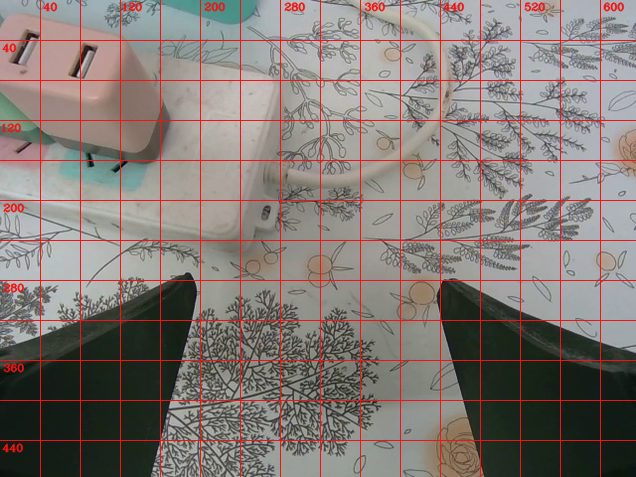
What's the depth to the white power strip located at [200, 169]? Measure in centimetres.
16 cm
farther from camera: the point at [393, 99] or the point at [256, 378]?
the point at [393, 99]
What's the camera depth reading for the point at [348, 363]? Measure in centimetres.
17 cm
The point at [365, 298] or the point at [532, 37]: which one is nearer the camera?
the point at [365, 298]
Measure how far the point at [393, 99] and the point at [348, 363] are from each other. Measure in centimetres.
13 cm
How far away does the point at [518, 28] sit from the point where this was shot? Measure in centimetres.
22 cm
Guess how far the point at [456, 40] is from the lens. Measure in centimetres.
22 cm
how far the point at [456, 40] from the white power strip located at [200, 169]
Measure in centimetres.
16 cm
